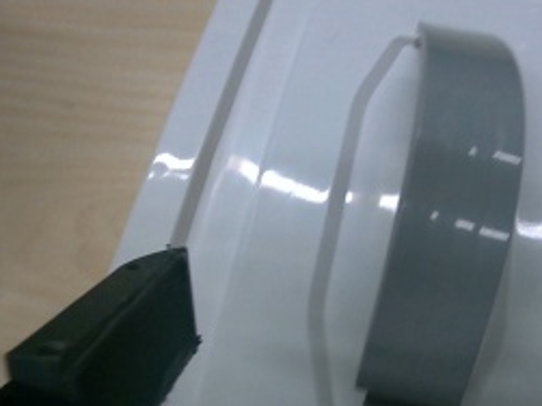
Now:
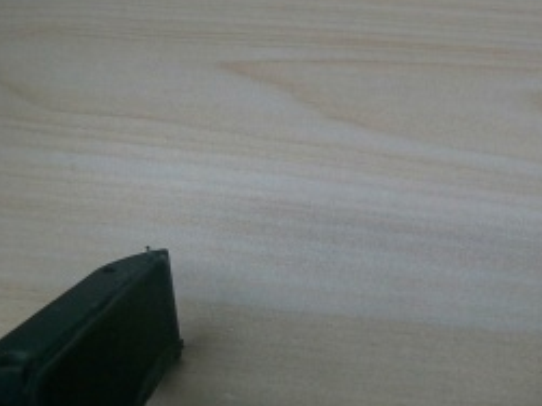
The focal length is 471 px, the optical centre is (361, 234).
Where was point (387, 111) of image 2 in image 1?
hidden
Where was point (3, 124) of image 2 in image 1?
hidden
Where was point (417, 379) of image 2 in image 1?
out of view
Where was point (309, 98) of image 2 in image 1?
hidden
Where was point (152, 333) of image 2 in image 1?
on the gripper
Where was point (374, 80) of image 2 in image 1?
hidden
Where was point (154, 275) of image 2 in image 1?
on the gripper
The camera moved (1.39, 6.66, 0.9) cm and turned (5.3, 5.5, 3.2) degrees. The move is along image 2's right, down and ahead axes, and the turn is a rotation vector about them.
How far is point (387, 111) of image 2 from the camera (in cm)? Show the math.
Same point in image 1: hidden, so can't triangulate
Depth ≈ 12.7 cm
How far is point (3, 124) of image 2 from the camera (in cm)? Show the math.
Same point in image 1: hidden, so can't triangulate
Depth ≈ 12.5 cm
